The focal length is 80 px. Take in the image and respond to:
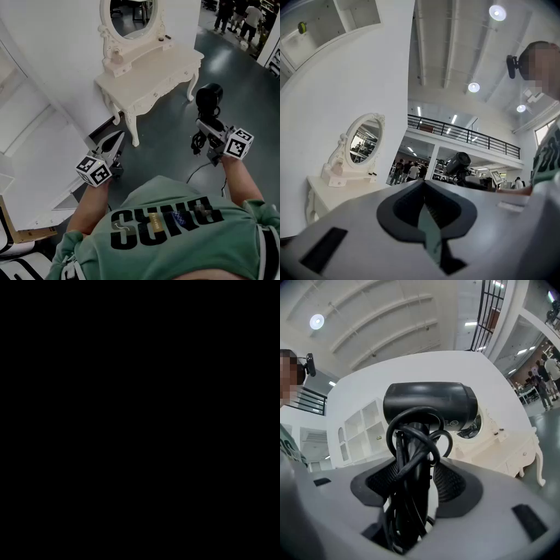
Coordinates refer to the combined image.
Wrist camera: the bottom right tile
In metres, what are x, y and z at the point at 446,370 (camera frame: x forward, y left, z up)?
(1.113, -0.400, 0.743)

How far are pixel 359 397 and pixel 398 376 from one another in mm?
867

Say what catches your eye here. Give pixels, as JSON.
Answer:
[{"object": "black hair dryer", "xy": [430, 403]}, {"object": "black cord", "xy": [414, 443]}]

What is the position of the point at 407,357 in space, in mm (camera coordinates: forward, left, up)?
(1310, 217, 1174)

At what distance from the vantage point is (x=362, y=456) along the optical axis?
41.16 inches

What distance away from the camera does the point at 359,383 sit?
4.711 feet

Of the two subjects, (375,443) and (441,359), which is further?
(441,359)

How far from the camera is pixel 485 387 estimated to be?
0.94 metres

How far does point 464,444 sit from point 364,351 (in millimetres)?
5617

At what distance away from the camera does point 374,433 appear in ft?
3.24

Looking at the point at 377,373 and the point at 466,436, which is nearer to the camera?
the point at 466,436

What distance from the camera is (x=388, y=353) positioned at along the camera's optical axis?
3261mm

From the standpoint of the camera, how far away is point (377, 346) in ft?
10.16

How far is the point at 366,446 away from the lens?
43.23 inches

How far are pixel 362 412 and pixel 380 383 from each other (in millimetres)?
633

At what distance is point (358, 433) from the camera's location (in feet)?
3.03

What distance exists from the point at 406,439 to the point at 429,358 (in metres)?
1.58

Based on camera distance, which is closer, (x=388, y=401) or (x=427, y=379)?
(x=388, y=401)
